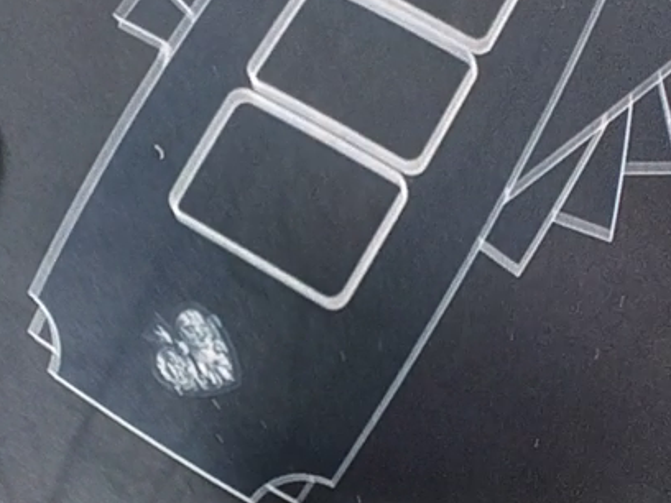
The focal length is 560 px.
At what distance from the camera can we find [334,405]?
124 mm

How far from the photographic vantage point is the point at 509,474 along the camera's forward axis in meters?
0.124

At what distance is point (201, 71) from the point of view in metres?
0.128

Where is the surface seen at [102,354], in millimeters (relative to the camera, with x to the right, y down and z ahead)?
(-55, 24, 124)

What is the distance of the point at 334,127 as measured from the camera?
12.7 cm

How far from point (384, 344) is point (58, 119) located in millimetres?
97

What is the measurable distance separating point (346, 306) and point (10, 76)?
10.6cm

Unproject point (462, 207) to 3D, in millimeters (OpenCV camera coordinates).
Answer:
(29, -10, 127)

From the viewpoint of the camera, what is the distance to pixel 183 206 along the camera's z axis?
4.96 inches

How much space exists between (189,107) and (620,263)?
110 mm

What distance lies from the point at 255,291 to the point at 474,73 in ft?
0.240

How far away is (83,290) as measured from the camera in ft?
0.409

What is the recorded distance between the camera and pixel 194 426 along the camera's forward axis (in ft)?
0.405

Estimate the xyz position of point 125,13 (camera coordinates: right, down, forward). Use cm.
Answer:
(-5.2, -6.1, 12.8)

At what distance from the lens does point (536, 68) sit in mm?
129

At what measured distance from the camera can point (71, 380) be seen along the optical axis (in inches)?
4.86

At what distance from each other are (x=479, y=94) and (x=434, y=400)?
0.237 ft
